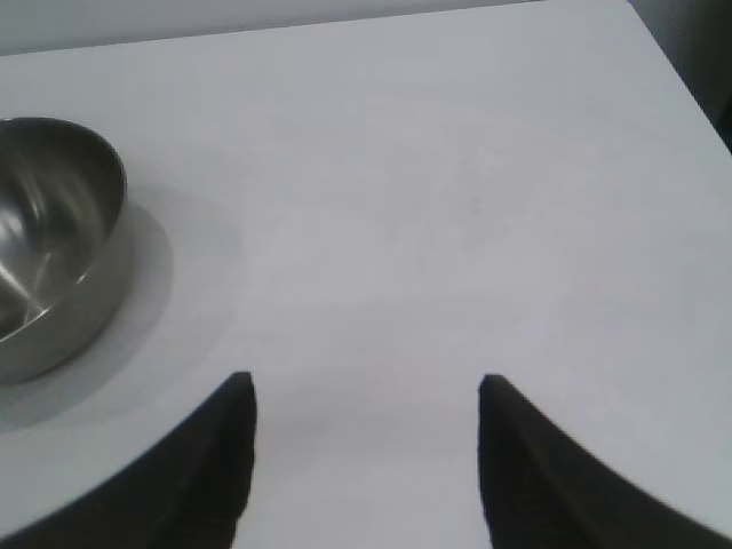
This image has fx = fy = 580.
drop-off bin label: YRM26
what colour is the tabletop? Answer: Light grey
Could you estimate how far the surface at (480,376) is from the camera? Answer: around 13.8 inches
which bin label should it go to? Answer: It should go to bin YRM26.
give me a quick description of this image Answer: Two dark gripper fingers are over a mostly bare light grey surface, with a dark grey metallic bowl or cup partly cut off at the left edge.
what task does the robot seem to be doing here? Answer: Unclear, the gripper isn't holding anything
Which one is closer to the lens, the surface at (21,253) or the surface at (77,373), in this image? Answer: the surface at (77,373)
